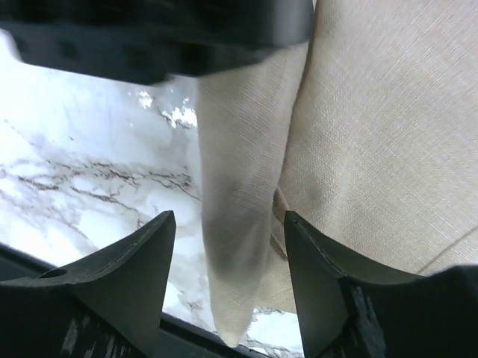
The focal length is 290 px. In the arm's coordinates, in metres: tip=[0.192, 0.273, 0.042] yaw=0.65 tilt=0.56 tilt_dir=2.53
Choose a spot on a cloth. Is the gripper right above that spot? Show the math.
Cloth: at (349, 130)
Spot straight below the gripper: (229, 217)
Error right in the image ≈ 0.058 m
Error up in the image ≈ 0.041 m
Image right, in the arm's axes = (cos(yaw), sin(yaw)) = (cos(0.65), sin(0.65)) = (0.796, 0.605)
Image up, in the arm's axes = (-sin(yaw), cos(yaw)) = (-0.605, 0.796)
Move = error right × image right + error up × image up = 0.058 × (0.796, 0.605) + 0.041 × (-0.605, 0.796) = (0.021, 0.068) m
Goal = tip + move = (0.192, 0.273) + (0.021, 0.068) = (0.213, 0.341) m
Length of the move = √(0.021² + 0.068²) = 0.071 m
Lined up (within 0.02 m)? 0.071 ≥ 0.02, so no
